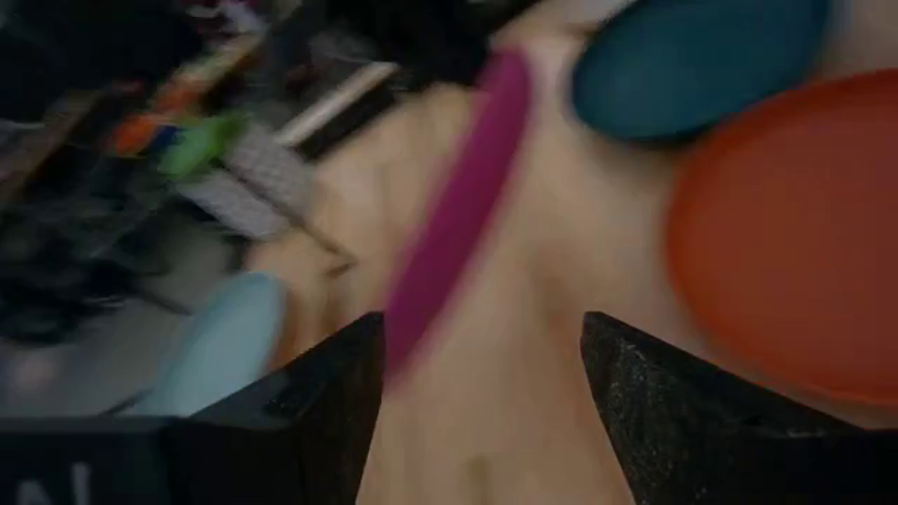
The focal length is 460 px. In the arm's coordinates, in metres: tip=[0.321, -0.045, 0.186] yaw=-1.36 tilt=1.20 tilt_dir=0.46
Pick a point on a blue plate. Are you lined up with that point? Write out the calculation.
Blue plate: at (688, 58)
Spot straight below the gripper: below the picture
Error right in the picture ≈ 0.124 m
Error up in the picture ≈ 0.318 m
Picture right, in the arm's axes = (cos(yaw), sin(yaw)) = (cos(-1.36), sin(-1.36)) = (0.209, -0.978)
Picture up, in the arm's axes = (-sin(yaw), cos(yaw)) = (0.978, 0.209)
Move = error right * picture right + error up * picture up = 0.124 * (0.209, -0.978) + 0.318 * (0.978, 0.209) = (0.337, -0.055) m
New position = tip + move = (0.321, -0.045) + (0.337, -0.055) = (0.658, -0.100) m
Distance to move = sqrt(0.337^2 + (-0.055)^2) = 0.341 m
Lined up (within 0.02 m)? 0.341 >= 0.02, so no
